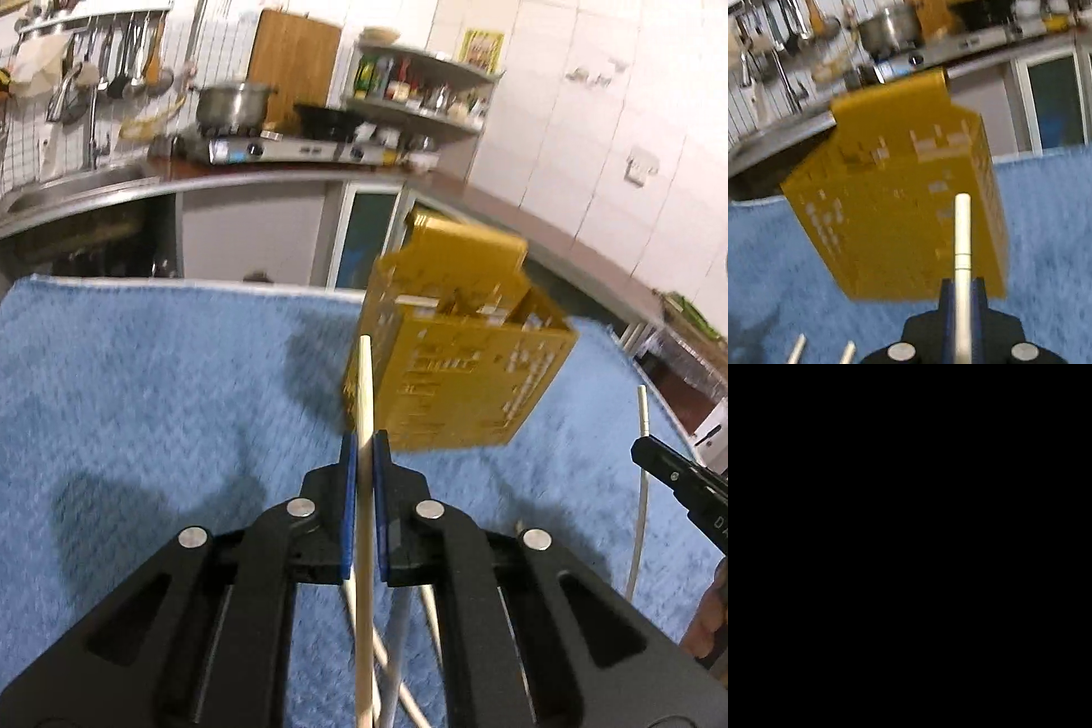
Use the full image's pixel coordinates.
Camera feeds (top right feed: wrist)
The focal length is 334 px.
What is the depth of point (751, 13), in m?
1.106
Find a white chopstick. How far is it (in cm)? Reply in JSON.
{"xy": [963, 235], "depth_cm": 13.6}
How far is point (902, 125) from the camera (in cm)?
27.0
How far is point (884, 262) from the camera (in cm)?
25.5
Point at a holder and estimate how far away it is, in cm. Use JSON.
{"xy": [900, 213], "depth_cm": 22.5}
